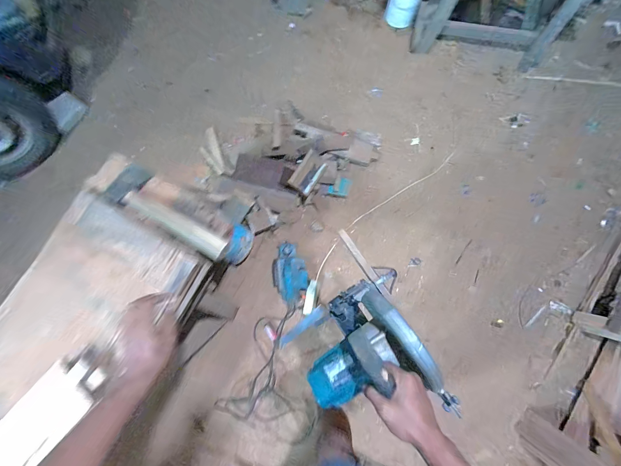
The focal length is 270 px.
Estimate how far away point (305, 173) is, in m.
1.27
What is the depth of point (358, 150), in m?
1.46
